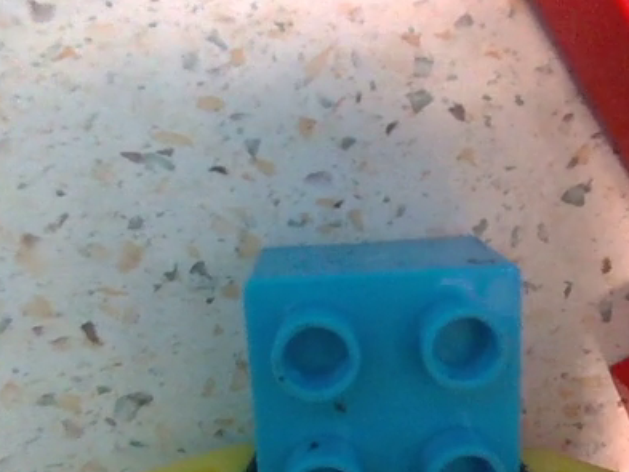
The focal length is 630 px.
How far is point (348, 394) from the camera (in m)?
0.071
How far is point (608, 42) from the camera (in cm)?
7.1
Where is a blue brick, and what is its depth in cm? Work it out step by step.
Pixel: (384, 346)
Endpoints: (256, 435), (517, 435)
Size in the image = 517 - 256 = 261 px
Physical size ≈ 3.1 cm
Distance from the camera = focal length × physical size / size in the image = 630 × 3.1 / 261 = 7.5 cm
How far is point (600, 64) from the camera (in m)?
0.076
